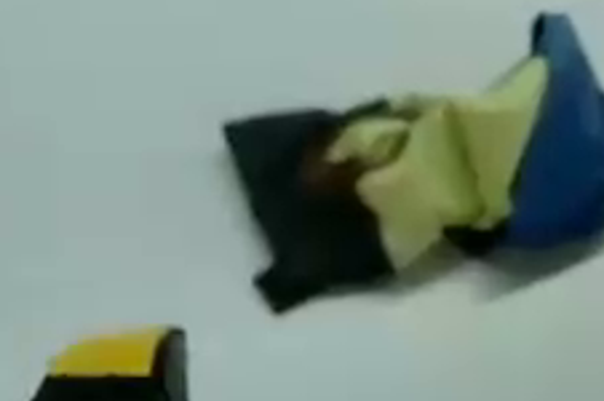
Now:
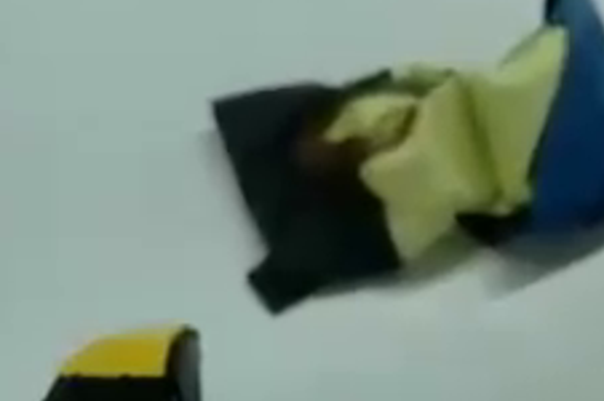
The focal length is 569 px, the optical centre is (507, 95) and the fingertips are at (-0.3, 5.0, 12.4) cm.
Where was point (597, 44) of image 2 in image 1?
[578, 73]
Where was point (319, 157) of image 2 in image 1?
[321, 175]
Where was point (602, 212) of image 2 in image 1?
[581, 228]
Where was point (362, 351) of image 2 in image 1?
[355, 349]
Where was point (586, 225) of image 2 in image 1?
[566, 240]
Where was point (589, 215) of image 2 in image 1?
[568, 230]
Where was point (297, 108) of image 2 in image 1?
[303, 131]
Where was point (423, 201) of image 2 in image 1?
[413, 215]
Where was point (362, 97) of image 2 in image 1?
[360, 122]
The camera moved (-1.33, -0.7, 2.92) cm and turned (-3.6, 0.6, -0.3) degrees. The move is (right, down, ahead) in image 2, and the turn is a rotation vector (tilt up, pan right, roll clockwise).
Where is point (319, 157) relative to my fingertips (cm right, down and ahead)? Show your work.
Match in image 1: (321, 175)
Lens distortion: too large to triangulate
Estimated depth ≈ 30.1 cm
Right of the camera ≈ -10.4 cm
Down from the camera ≈ 3.4 cm
Offset = (right, down, depth) - fingertips = (-10.4, 3.4, 30.1) - (-0.3, 5.0, 12.4) = (-10.1, -1.6, 17.7) cm
Is that point where the fingertips would close? no
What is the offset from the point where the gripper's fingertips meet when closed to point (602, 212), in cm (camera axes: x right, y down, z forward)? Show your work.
Match in image 1: (581, 228)
Lens distortion: small
Without the rotation = (581, 228) rotated by (3.6, -0.6, 0.3) degrees = (573, 191)
Parallax in x = 573 - 602 = -29 px
Pixels from centre = 573 - 507 = 66 px
Depth = (focal length × move right - pixels from centre × move ahead) / parallax = (569 × (-1.33) - 66 × 2.92) / (-29) = (-756.77 - 192.72) / (-29) = -949.49 / (-29) = 32.7 cm
Right of the camera ≈ 5.6 cm
Down from the camera ≈ 6.9 cm
Offset = (right, down, depth) - fingertips = (5.6, 6.9, 32.7) - (-0.3, 5.0, 12.4) = (5.9, 1.9, 20.3) cm
Is that point where the fingertips would close? no
